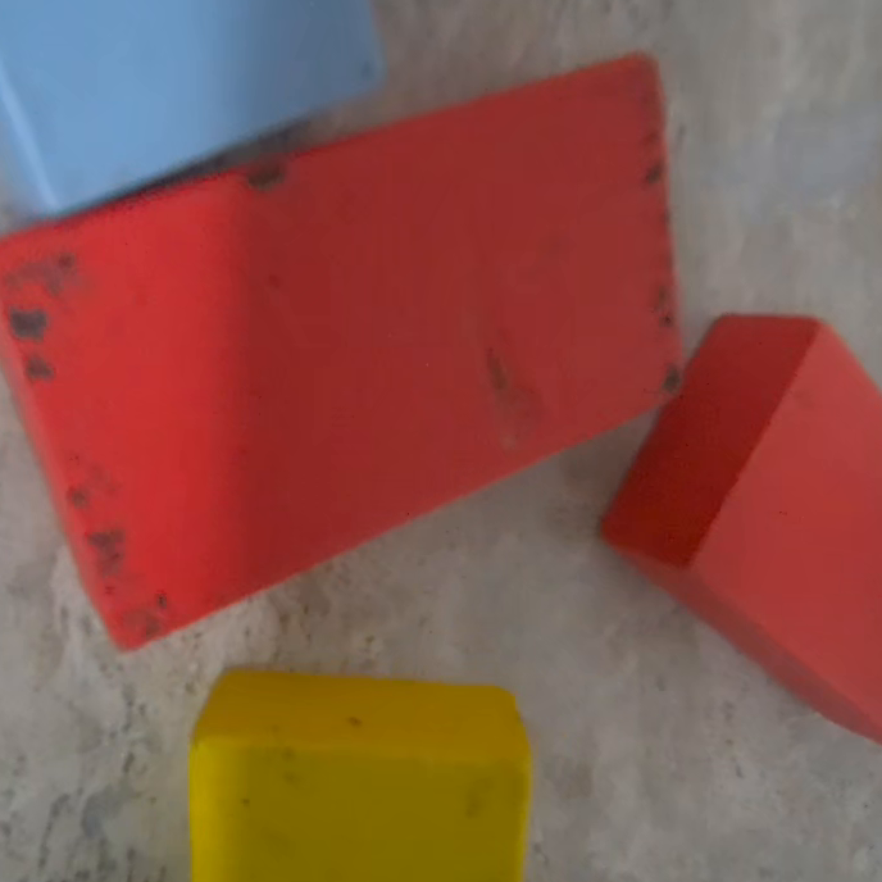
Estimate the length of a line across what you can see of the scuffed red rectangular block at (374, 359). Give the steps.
Real size: about 3.0 cm
Edges: (305, 151), (426, 512)
Size in pixels = sqrt((426 - 305)^2 + (512 - 151)^2) = 381 px
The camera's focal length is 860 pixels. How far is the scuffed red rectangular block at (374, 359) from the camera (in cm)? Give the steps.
Distance from the camera = focal length * real size / size in pixels = 860 * 3.0 / 381 = 6.8 cm
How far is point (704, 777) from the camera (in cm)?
12.8
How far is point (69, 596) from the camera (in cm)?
8.2
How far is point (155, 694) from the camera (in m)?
0.088
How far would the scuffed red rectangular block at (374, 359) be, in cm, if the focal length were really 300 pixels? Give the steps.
Distance from the camera = focal length * real size / size in pixels = 300 * 3.0 / 381 = 2.4 cm
